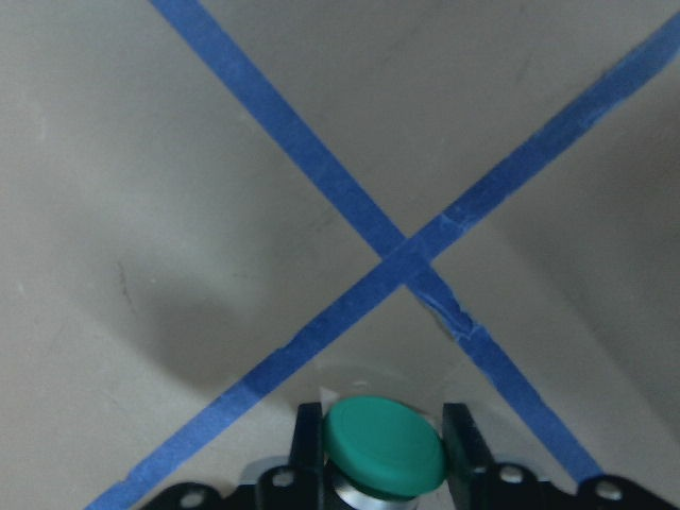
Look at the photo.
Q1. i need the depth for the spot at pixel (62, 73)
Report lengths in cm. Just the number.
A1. 14

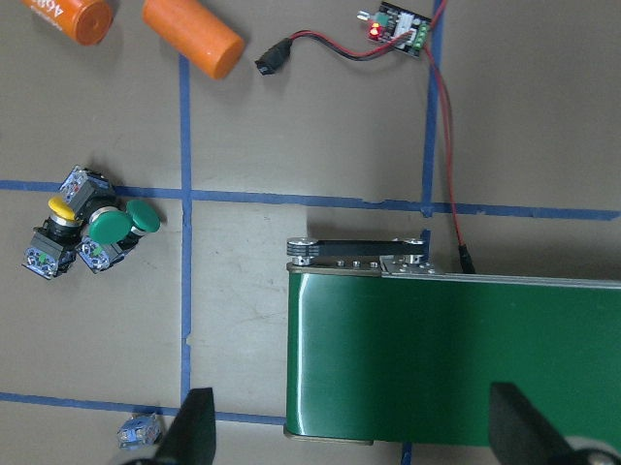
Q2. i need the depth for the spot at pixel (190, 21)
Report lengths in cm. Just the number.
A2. 39

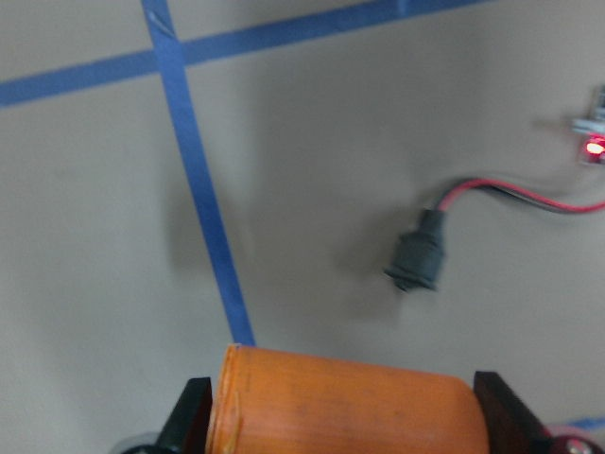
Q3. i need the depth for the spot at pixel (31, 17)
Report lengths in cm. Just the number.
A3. 18

